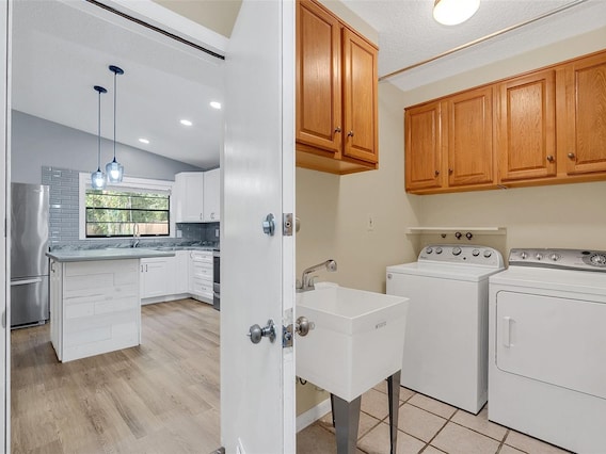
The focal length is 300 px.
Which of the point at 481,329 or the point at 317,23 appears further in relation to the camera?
the point at 481,329

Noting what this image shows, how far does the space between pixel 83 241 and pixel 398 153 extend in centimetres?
504

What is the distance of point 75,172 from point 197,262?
2.33 metres

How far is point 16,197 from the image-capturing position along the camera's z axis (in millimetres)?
3854

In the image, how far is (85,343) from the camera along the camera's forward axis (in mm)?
3009

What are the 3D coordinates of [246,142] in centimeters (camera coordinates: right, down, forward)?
(-21, -32, 114)

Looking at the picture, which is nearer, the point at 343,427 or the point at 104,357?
the point at 343,427

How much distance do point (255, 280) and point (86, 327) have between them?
2863mm

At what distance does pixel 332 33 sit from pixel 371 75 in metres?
0.39

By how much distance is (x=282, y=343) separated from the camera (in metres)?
0.84

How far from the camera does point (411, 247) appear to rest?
281 centimetres

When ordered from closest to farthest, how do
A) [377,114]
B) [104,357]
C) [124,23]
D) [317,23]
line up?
1. [124,23]
2. [317,23]
3. [377,114]
4. [104,357]

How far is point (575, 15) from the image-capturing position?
185 centimetres

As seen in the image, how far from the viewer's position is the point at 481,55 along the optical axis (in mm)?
2306

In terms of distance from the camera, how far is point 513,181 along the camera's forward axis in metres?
2.14

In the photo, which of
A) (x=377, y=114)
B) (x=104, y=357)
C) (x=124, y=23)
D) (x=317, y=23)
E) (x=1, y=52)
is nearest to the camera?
(x=1, y=52)

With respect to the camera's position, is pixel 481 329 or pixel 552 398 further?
pixel 481 329

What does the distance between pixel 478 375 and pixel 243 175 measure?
1981 millimetres

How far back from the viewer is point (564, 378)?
1613mm

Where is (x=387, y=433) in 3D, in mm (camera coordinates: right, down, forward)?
(511, 1235, 1790)

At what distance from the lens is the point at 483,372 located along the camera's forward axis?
201cm

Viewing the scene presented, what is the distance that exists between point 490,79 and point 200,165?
5194mm

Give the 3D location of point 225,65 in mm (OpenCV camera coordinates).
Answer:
(-371, -783, 1488)
